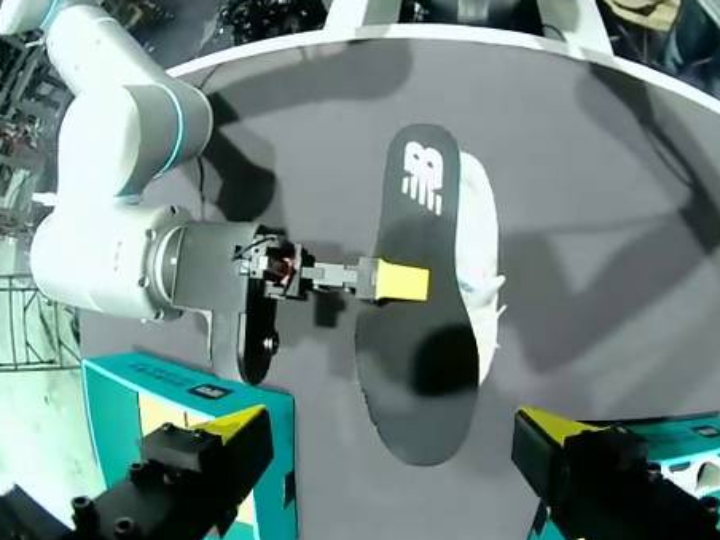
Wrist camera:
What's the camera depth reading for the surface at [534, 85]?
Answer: 43.4 centimeters
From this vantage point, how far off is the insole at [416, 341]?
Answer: 23.0 centimeters
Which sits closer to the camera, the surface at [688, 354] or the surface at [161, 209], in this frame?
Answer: the surface at [161, 209]
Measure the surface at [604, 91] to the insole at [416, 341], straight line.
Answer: 54.6 centimeters
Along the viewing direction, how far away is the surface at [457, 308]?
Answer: 23.0 centimeters
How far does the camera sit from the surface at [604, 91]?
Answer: 40.4 centimeters
